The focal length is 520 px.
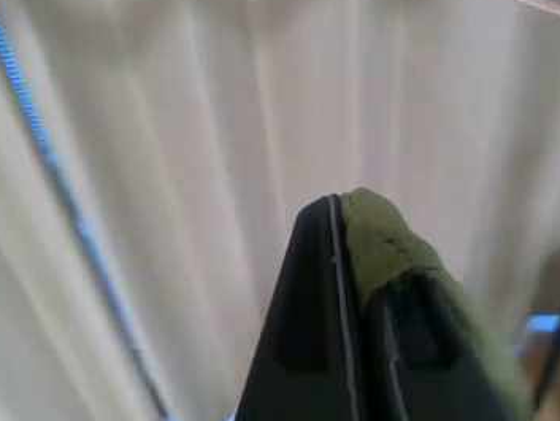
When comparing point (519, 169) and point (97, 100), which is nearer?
point (97, 100)

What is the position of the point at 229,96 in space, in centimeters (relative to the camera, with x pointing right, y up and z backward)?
(-6.0, 13.6, -62.7)

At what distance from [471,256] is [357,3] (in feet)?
1.724

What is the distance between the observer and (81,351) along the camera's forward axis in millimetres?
806

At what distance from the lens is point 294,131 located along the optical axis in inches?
27.74

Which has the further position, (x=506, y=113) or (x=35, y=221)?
(x=506, y=113)

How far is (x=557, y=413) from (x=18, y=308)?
3.355ft

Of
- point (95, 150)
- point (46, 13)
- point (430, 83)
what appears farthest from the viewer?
point (430, 83)

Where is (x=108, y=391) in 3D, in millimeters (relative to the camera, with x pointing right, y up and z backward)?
(-286, -302, -867)

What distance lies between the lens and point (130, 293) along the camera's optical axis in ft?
2.374

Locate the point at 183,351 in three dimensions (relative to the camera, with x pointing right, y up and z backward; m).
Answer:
(-0.163, -0.237, -0.872)

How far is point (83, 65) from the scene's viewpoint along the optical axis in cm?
56.8

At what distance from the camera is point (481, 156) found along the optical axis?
0.784 metres

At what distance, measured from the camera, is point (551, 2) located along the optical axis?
2.242ft

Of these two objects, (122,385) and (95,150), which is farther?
(122,385)

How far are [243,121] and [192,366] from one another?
46.5cm

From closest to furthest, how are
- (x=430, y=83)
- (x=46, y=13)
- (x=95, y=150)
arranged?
(x=46, y=13) < (x=95, y=150) < (x=430, y=83)

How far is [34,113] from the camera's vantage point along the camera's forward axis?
1.789 feet

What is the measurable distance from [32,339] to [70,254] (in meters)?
0.224

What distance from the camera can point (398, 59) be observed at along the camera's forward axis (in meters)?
0.714

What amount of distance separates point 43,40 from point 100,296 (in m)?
0.347

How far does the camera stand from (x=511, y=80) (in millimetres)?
726

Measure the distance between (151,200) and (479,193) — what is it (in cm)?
50.9
